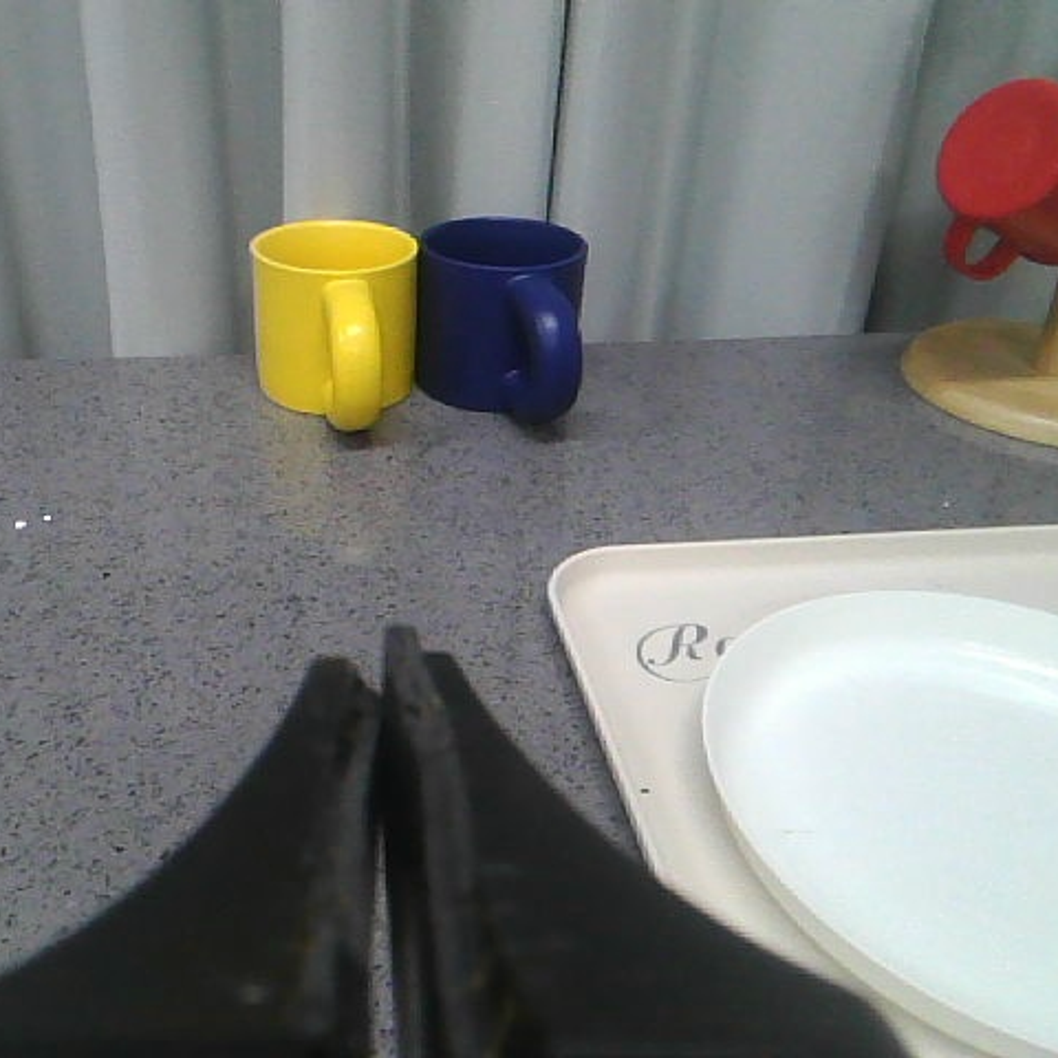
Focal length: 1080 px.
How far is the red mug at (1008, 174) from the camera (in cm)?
51.9
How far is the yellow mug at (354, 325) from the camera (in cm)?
57.1
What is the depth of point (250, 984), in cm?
6.1
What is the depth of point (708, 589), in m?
0.435
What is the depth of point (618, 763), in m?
0.338
